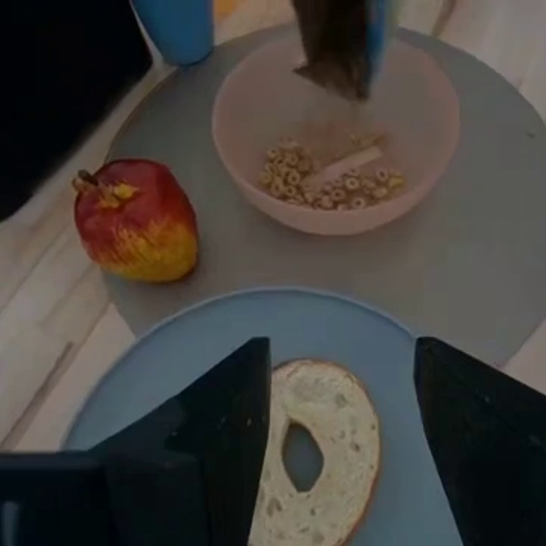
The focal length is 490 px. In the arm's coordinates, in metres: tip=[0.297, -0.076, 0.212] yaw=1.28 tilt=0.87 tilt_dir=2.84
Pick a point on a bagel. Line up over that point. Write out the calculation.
Bagel: pixel (314, 448)
Going straight down, the gripper lands at: (318, 483)
Offset right in the image: about -0.002 m
Offset up in the image: about 0.021 m
Image right, in the arm's axes = (cos(yaw), sin(yaw)) = (cos(1.28), sin(1.28)) = (0.287, 0.958)
Image up, in the arm's axes = (-sin(yaw), cos(yaw)) = (-0.958, 0.287)
Move = offset right * image right + offset up * image up = -0.002 * (0.287, 0.958) + 0.021 * (-0.958, 0.287) = (-0.021, 0.004) m
Goal = tip + move = (0.297, -0.076) + (-0.021, 0.004) = (0.276, -0.072) m
Distance to move = sqrt((-0.021)^2 + 0.004^2) = 0.021 m
Lined up to begin with (within 0.02 m)? 0.021 >= 0.02, so no
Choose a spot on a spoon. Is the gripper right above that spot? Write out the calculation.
Spoon: pixel (354, 160)
Going straight down, the gripper lands at: (318, 483)
Offset right in the image: about 0.032 m
Offset up in the image: about 0.250 m
Image right, in the arm's axes = (cos(yaw), sin(yaw)) = (cos(1.28), sin(1.28)) = (0.287, 0.958)
Image up, in the arm's axes = (-sin(yaw), cos(yaw)) = (-0.958, 0.287)
Move = offset right * image right + offset up * image up = 0.032 * (0.287, 0.958) + 0.250 * (-0.958, 0.287) = (-0.230, 0.102) m
Goal = tip + move = (0.297, -0.076) + (-0.230, 0.102) = (0.067, 0.026) m
Distance to move = sqrt((-0.230)^2 + 0.102^2) = 0.252 m
Lined up (within 0.02 m)? 0.252 >= 0.02, so no
